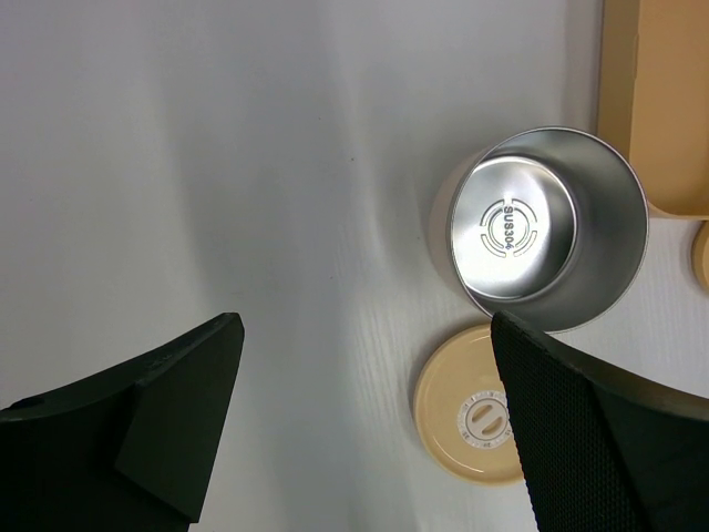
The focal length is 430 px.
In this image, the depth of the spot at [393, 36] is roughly 10.9 inches.
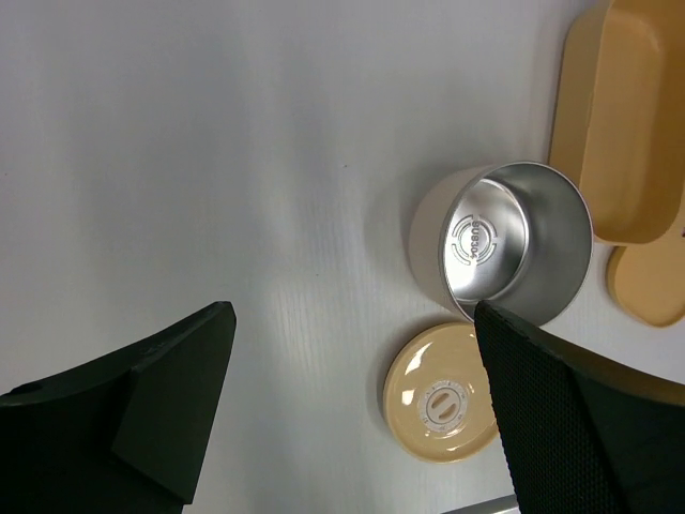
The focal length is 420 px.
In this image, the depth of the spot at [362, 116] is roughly 11.6 inches.
